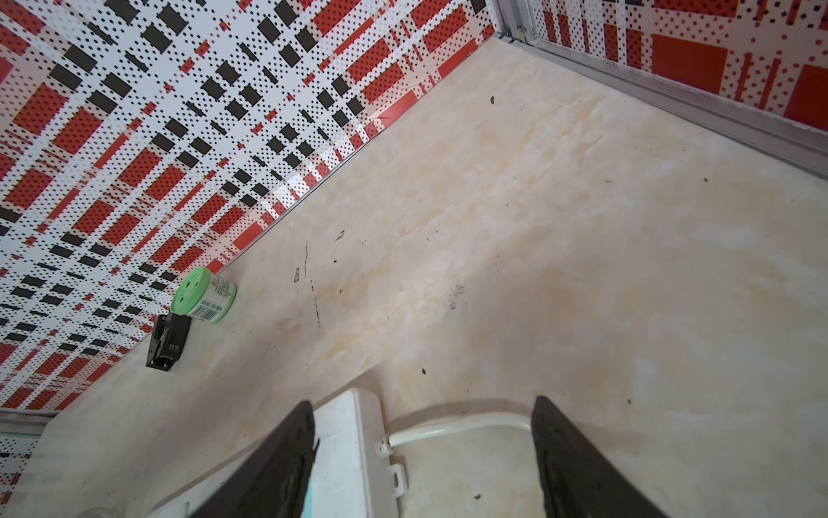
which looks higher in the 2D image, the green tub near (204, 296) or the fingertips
The green tub near (204, 296).
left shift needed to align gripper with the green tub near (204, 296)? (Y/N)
Y.
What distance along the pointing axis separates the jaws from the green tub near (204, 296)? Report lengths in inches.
10.7 in.
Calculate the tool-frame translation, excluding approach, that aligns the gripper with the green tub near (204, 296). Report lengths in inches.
Left by 11.5 in, then down by 5.6 in.
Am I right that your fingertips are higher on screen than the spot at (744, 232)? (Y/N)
N.
